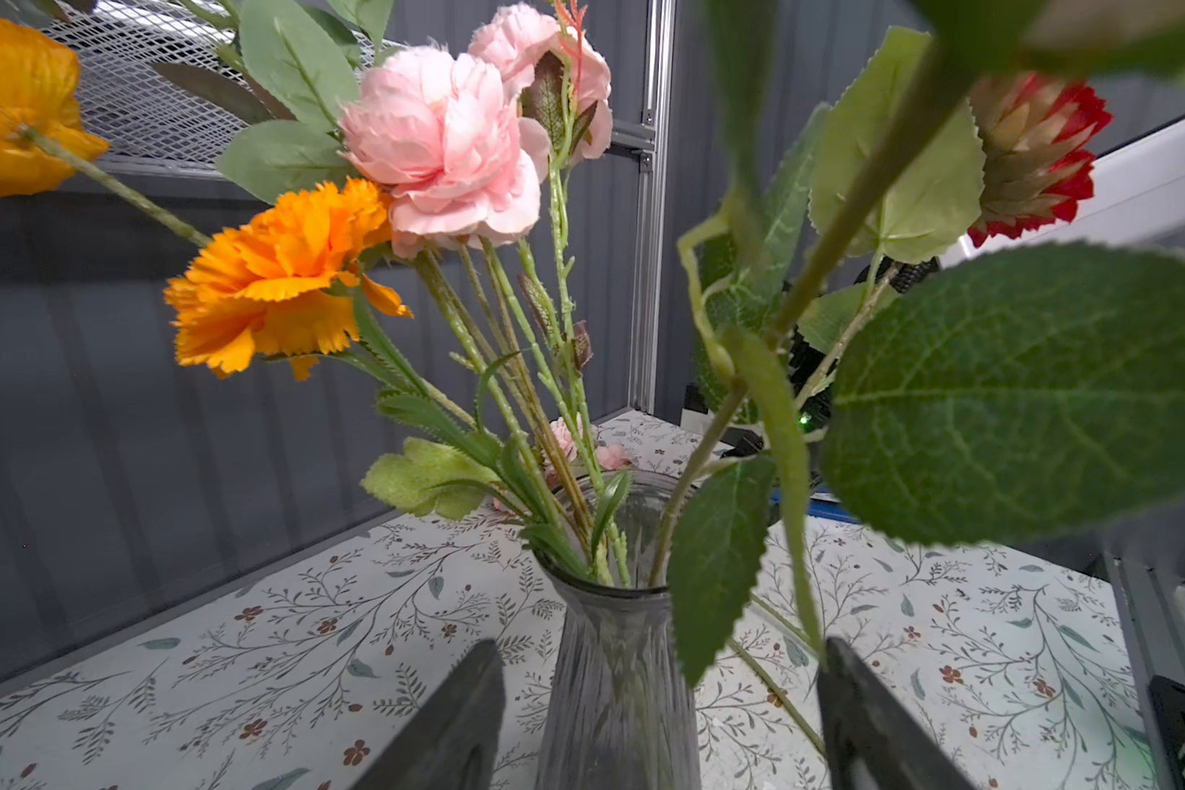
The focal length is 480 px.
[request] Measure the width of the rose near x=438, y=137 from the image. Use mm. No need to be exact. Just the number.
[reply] 54
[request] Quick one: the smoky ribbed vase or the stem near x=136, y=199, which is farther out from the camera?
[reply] smoky ribbed vase
